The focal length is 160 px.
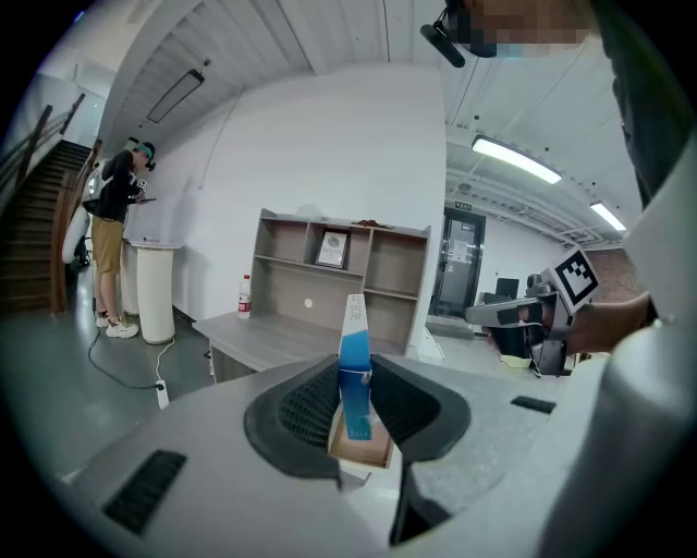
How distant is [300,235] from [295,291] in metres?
0.32

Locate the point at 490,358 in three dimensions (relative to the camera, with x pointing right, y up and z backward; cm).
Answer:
(245.6, -141.7, -218.0)

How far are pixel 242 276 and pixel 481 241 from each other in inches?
173.03

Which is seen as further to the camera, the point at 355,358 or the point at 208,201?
the point at 208,201

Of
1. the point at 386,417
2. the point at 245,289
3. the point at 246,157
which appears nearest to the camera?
the point at 386,417

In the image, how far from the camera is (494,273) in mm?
3067

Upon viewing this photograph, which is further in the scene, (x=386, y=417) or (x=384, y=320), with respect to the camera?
(x=384, y=320)

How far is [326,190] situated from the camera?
0.86 m

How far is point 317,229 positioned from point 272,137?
0.86 metres

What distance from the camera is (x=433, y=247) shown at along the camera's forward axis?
76.9 cm

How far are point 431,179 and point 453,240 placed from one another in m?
3.15

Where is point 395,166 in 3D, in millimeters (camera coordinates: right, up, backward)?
(250, 607, -781)

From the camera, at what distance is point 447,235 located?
3.29 meters

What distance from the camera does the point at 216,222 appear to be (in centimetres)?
101.7

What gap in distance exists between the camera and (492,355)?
2238 millimetres

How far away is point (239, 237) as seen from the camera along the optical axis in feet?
3.21

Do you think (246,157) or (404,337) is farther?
(246,157)

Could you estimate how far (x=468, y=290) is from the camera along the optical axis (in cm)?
327.0

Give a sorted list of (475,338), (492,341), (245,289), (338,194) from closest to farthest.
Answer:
(492,341)
(245,289)
(338,194)
(475,338)

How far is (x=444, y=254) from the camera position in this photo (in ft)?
10.91

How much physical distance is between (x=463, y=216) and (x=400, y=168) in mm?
3431

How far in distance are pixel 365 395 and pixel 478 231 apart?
14.354ft

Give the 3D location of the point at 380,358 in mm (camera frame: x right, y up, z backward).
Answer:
(20, -52, -99)
